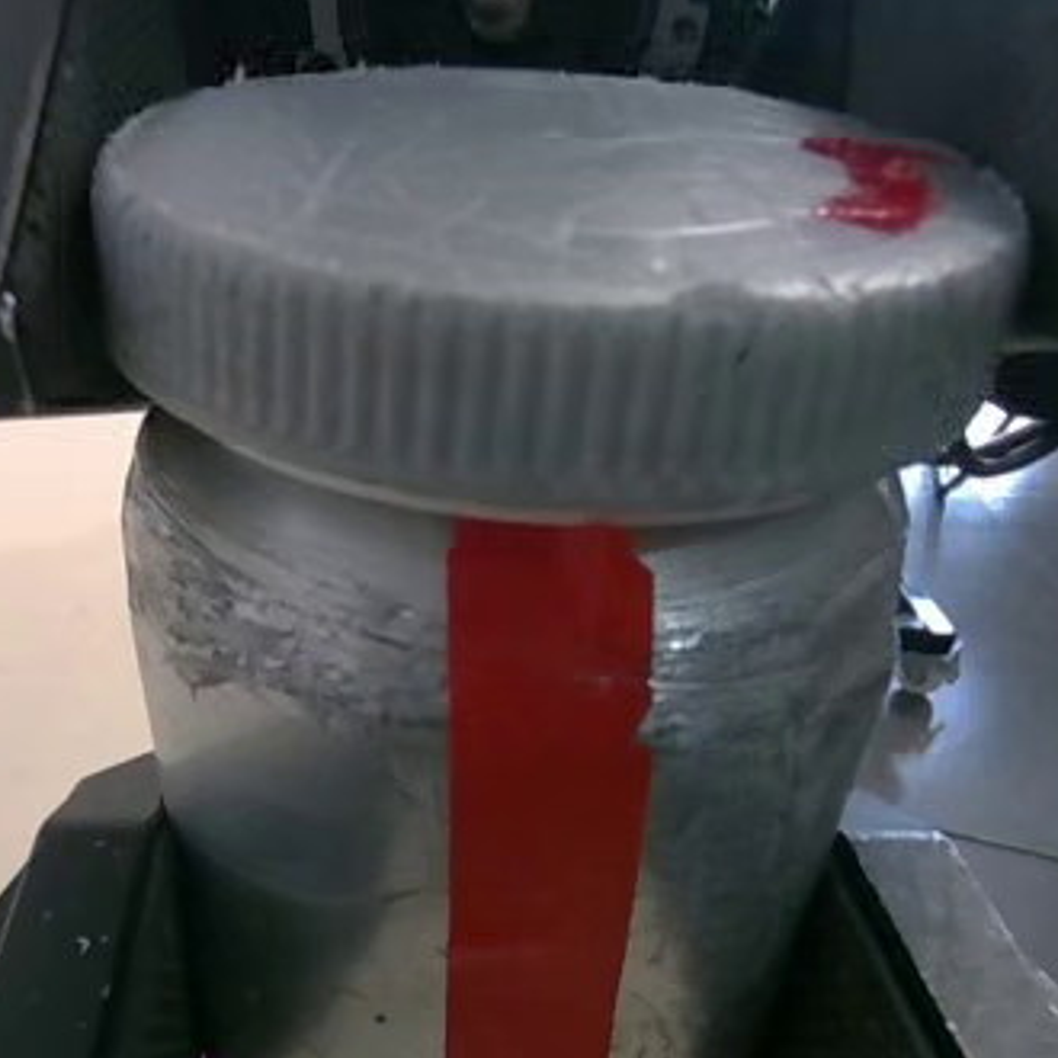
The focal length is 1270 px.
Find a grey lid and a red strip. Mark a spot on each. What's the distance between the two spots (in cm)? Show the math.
Grey lid: at (492, 254), depth ≈ 5.4 cm
Red strip: at (549, 604), depth ≈ 5.7 cm
Gap in the image plane ≈ 1.5 cm
Depth gap = 5.7 - 5.4 = 0.3 cm
Straight-line distance = √(gap in the image plane² + depth gap²) = √(1.5² + 0.3²) = 1.5 cm
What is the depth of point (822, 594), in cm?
6.0
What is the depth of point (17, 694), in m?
0.305
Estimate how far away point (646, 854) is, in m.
0.063
